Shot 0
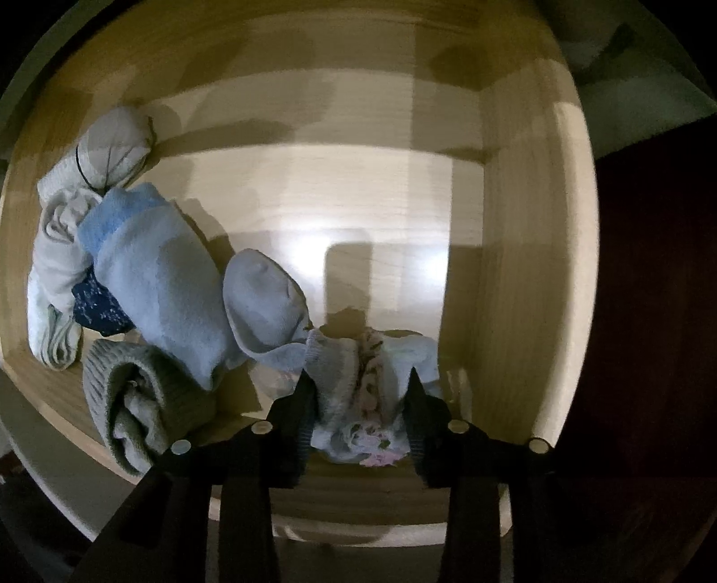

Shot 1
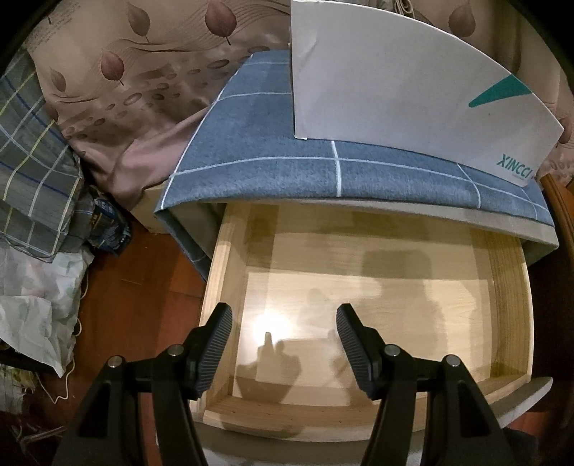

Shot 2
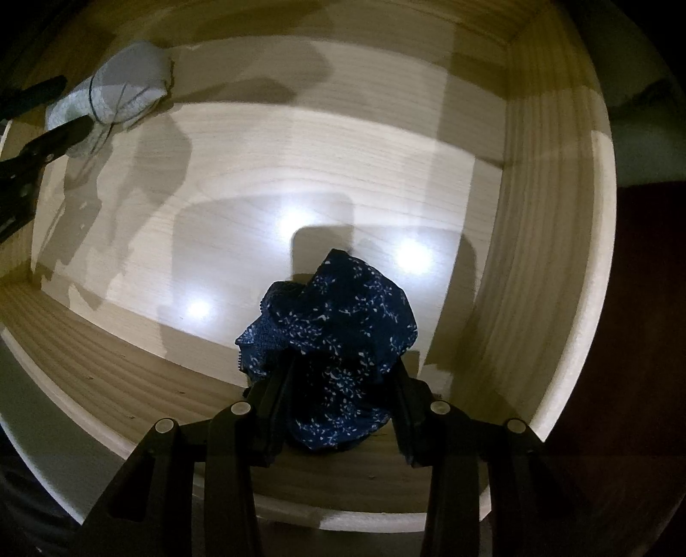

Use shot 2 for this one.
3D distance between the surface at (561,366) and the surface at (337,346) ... 3 in
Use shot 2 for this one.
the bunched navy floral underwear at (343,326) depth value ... 4 in
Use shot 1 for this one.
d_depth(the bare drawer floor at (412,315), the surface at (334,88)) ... 4 in
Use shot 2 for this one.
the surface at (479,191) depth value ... 5 in
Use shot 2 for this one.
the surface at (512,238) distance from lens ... 5 in
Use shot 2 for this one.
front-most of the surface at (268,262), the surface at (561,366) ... The surface at (561,366)
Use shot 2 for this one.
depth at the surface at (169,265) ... 5 in
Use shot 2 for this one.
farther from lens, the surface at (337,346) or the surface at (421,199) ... The surface at (421,199)
